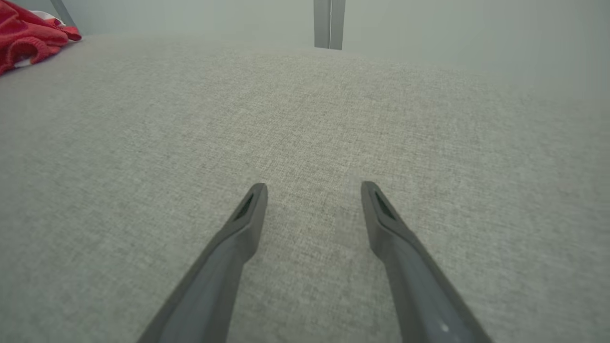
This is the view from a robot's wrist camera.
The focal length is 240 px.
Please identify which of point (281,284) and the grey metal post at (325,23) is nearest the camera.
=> It's point (281,284).
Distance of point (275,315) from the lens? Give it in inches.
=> I'd estimate 3.3in.
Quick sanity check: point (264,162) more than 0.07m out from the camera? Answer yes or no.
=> Yes
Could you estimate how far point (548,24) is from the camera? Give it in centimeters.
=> Depth: 38.7cm.
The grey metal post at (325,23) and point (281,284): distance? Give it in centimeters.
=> Around 60.2cm, point to point.
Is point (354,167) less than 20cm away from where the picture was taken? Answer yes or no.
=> Yes
